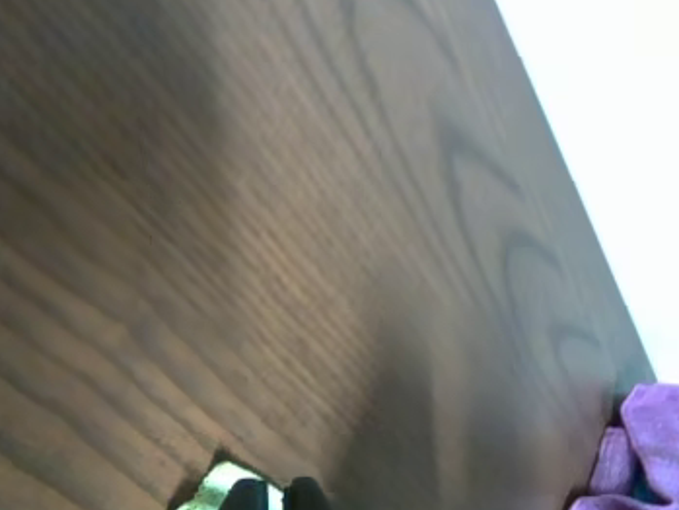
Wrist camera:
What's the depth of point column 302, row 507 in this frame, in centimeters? 7.6 centimeters.
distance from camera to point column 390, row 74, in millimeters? 301 millimeters.
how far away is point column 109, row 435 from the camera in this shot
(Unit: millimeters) 188 millimeters.
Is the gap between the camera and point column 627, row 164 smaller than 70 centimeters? Yep.
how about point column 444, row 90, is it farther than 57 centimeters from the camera Nope.
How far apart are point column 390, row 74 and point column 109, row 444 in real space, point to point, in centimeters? 20.5 centimeters.
